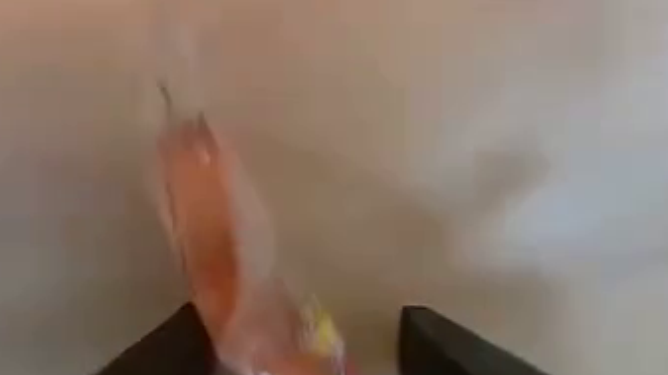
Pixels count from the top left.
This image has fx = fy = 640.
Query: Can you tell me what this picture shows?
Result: A blurry close-up of a shiny orange-pink object, possibly a plastic wrapper, over a pale beige surface, with two dark gripper tips at the bottom edge.
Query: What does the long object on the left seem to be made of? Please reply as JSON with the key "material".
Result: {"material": "shiny, see-through plastic"}
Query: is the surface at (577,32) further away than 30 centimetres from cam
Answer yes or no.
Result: no
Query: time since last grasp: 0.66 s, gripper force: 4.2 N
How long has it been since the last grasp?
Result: It has been 0.66 s since the last grasp.
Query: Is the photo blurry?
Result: Yes, it's quite blurry.
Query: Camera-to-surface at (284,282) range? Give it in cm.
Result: 10.6
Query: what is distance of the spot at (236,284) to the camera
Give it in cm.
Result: 10.2
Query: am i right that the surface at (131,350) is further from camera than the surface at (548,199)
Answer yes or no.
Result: no
